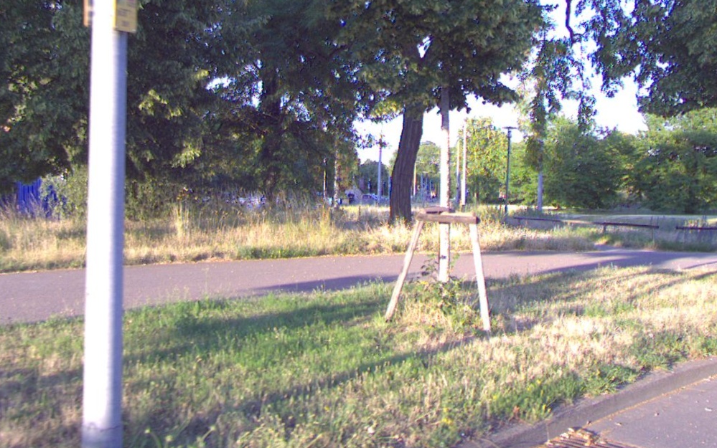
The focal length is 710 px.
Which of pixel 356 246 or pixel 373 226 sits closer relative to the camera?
pixel 356 246

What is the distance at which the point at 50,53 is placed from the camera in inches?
481

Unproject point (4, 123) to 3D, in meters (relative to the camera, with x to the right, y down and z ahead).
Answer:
(-7.92, -2.15, 15.08)

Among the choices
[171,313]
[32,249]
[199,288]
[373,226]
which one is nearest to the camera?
[171,313]

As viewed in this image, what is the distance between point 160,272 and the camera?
11340 millimetres

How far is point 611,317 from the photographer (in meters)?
8.59

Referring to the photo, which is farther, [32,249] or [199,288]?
[32,249]

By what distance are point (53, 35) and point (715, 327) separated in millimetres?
11497

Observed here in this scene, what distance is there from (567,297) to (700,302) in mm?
1757

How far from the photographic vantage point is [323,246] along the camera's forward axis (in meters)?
15.4

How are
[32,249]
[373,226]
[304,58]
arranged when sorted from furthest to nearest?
[304,58] → [373,226] → [32,249]

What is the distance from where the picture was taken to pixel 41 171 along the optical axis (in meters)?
14.3

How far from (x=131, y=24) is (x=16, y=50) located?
403 inches

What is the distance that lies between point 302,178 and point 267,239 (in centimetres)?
1267

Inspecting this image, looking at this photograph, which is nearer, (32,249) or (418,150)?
(32,249)

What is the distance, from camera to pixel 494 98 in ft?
26.2

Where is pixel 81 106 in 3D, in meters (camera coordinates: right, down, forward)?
(-5.27, -2.15, 12.95)

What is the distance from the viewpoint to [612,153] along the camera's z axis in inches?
2396

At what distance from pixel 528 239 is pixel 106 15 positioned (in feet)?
53.9

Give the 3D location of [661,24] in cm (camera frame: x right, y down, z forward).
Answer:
(572, -369, 1433)

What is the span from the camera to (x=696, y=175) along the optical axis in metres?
57.6

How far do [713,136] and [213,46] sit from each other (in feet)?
167

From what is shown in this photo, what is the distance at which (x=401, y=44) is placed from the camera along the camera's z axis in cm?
753
